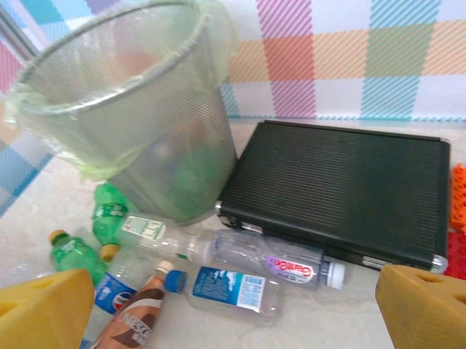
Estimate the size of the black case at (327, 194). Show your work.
Actual size: about 29.3 cm
Opposite edges: (226, 184), (447, 207)
Size in pixels = sqrt((447 - 226)^2 + (207 - 184)^2) = 222 px
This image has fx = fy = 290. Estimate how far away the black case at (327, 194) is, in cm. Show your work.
Depth = focal length * actual size / size in pixels = 290 * 29.3 / 222 = 38.3 cm
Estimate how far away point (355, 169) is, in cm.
40.9
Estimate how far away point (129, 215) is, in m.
0.475
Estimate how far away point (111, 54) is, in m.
0.474
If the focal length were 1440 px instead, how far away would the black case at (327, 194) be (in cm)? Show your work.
Depth = focal length * actual size / size in pixels = 1440 * 29.3 / 222 = 190.1 cm
